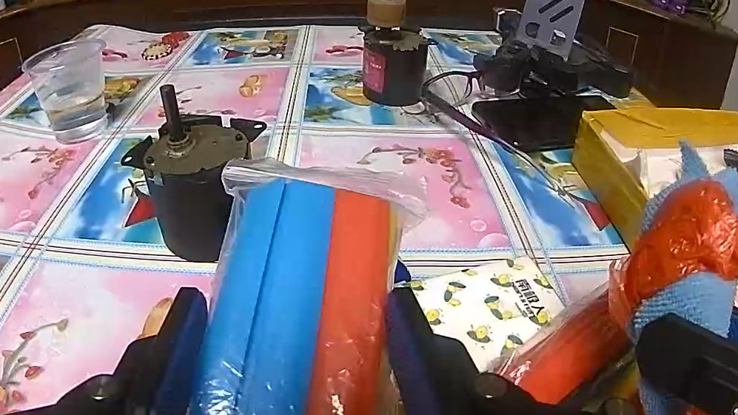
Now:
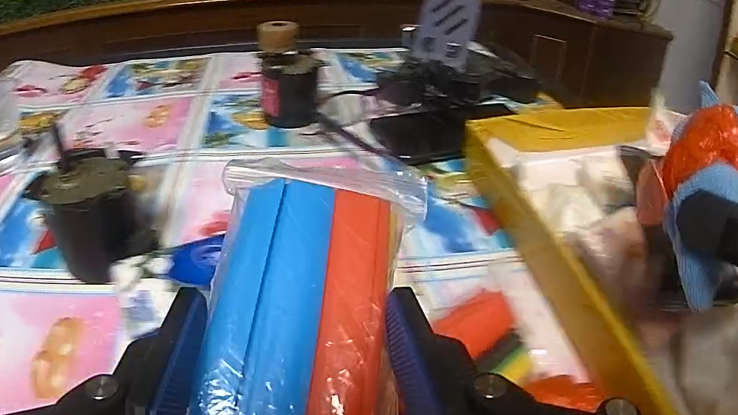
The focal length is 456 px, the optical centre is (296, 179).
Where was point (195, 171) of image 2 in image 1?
[301, 145]
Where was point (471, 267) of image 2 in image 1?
[586, 261]
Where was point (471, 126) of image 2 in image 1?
[584, 117]
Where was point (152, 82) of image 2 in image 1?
[240, 51]
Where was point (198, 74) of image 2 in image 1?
[289, 45]
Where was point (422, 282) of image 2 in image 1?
[545, 274]
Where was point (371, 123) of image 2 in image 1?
[474, 107]
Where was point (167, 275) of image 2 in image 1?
hidden
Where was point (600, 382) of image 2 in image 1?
hidden
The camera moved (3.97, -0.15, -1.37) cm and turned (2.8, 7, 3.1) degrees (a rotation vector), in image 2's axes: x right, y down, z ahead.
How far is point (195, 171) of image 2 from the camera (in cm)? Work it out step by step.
Match in image 1: (301, 145)
Lens distortion: small
Without the rotation = (301, 145) rotated by (-2.8, -7, -3.1) degrees = (244, 169)
Parallax in x = 244 − 195 = 49 px
Pixels from centre = 244 − 296 = -52 px
Depth = (focal length × move right − pixels from centre × move ahead) / parallax = (456 × 3.97 − (-52) × (-1.37)) / 49 = (1810.32 − 71.24) / 49 = 1739.08 / 49 = 35.5 cm
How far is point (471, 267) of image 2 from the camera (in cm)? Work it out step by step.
Match in image 1: (586, 261)
Lens distortion: too large to triangulate
Estimated depth ≈ 25.4 cm
